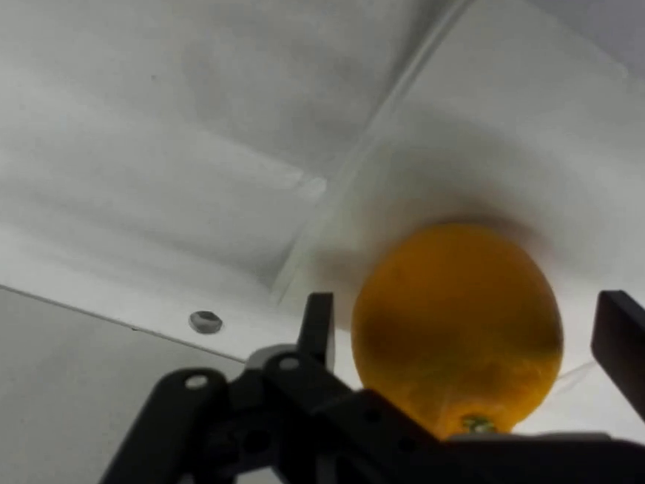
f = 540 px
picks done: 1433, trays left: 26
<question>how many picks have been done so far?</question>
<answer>1433 picks</answer>
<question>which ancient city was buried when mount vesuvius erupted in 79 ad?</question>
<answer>pompeii was buried by the eruption, along with nearby herculaneum.</answer>
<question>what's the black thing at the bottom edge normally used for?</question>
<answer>it's used for grabbing and holding things.</answer>
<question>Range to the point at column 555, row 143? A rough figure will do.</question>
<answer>6in</answer>
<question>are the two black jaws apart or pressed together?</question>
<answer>they're apart</answer>
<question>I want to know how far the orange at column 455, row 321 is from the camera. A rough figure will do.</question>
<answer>6in</answer>
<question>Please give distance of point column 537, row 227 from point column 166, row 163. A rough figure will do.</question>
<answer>5in</answer>
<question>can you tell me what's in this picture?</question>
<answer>a round orange fruit sits on a creased white surface, with parts of a black gripper around it.</answer>
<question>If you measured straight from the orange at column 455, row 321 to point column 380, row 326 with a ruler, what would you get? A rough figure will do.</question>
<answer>1in</answer>
